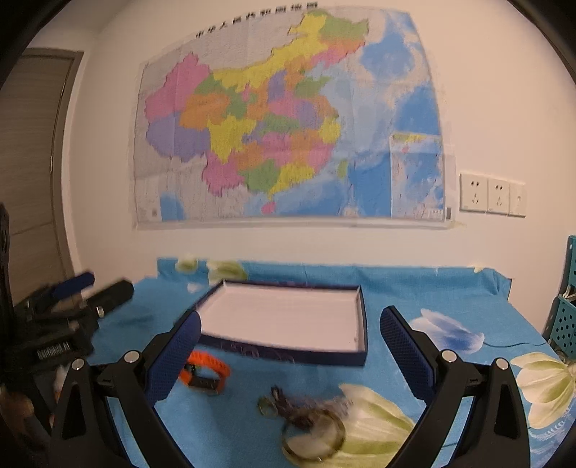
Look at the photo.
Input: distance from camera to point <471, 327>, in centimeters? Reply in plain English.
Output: The distance from the camera to point <471, 327> is 26.6cm.
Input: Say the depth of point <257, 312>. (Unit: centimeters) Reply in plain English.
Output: Seen from the camera, point <257, 312> lies at a depth of 39.3cm.
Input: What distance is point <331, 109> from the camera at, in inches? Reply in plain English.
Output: Relative to the camera, point <331, 109> sits at a depth of 15.8in.
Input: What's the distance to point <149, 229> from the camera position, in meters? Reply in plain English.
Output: The range from the camera to point <149, 229> is 0.616m.
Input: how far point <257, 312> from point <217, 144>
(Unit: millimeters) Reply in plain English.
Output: A straight line from point <257, 312> to point <217, 144> would be 406mm long.
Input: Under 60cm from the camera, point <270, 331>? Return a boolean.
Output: true
